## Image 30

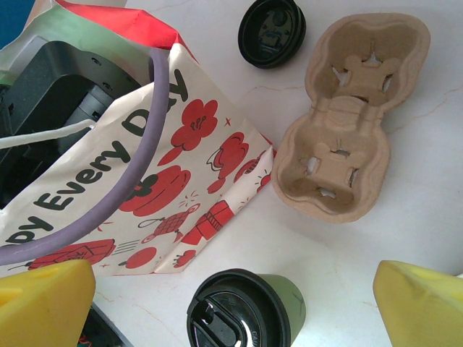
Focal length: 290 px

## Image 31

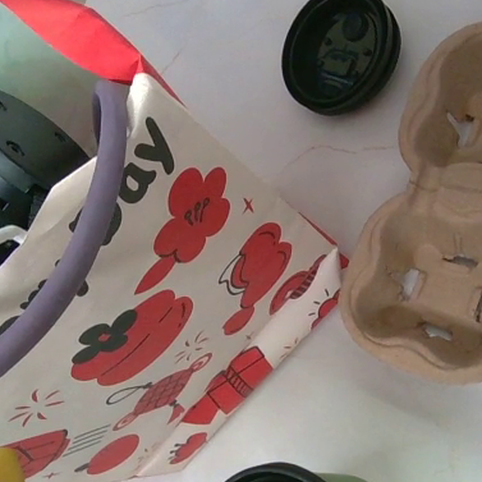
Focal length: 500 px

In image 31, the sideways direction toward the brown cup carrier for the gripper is right.
